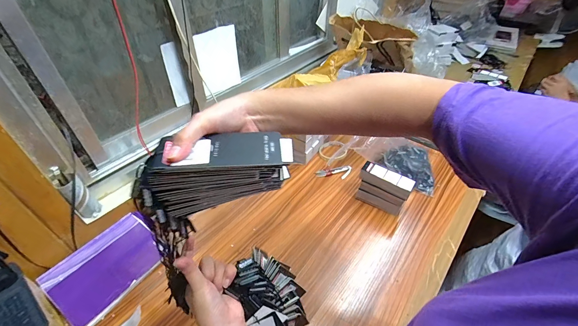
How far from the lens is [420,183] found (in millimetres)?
747

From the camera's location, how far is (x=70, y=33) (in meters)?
0.628

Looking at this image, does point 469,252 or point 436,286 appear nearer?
point 436,286

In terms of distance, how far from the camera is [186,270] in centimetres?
32.5

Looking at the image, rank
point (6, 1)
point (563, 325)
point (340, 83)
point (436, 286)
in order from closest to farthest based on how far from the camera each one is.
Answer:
point (563, 325) → point (340, 83) → point (6, 1) → point (436, 286)

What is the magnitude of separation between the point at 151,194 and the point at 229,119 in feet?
0.348

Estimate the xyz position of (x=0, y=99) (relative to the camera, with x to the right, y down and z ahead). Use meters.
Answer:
(-0.457, -0.100, 0.439)

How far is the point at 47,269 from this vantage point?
55.4cm

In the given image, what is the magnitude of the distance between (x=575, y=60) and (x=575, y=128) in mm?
2179

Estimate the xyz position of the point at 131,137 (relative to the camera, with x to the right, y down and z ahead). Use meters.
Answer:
(-0.423, -0.069, 0.742)

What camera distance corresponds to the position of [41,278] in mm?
537

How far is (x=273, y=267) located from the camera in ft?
1.346

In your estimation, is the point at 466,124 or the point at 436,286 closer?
the point at 466,124

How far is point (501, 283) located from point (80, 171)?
28.49 inches

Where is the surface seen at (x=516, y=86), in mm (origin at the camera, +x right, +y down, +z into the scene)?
(1107, -370, 1349)

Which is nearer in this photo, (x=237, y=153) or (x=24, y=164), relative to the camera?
(x=237, y=153)

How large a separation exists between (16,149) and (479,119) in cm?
64.5

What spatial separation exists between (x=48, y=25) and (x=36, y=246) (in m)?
0.463

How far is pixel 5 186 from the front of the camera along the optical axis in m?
0.459

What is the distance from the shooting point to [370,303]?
1.792 feet

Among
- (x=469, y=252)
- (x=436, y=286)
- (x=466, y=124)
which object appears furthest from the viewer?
(x=469, y=252)

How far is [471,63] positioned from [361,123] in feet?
4.445

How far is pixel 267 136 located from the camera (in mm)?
286
